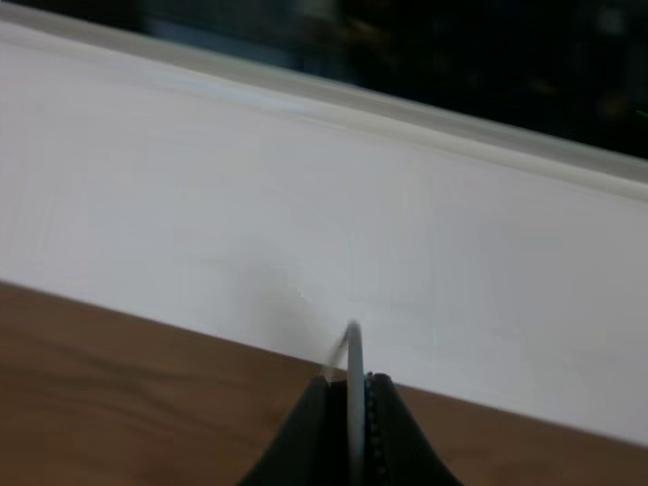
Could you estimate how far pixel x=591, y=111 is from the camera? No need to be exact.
Estimated at 57cm.

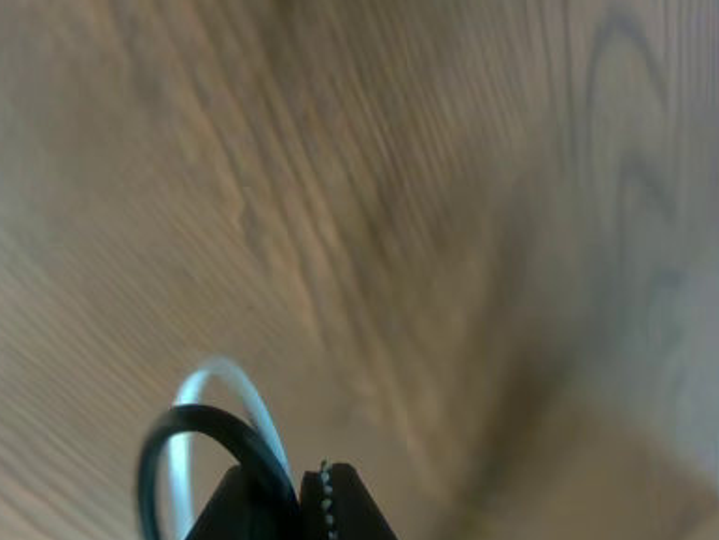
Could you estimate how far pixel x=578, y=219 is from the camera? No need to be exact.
Estimated at 43cm.

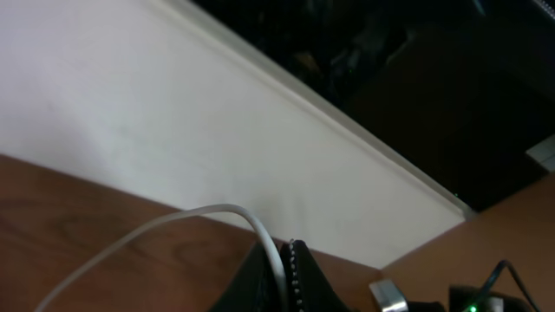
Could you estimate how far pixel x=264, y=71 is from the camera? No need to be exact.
Estimated at 46cm.

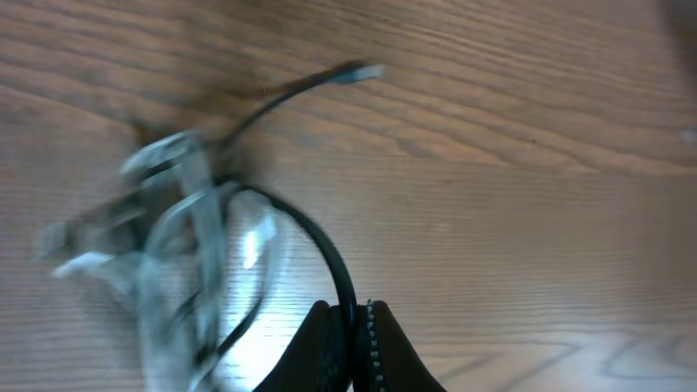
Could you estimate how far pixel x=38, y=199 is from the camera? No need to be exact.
Estimated at 21cm.

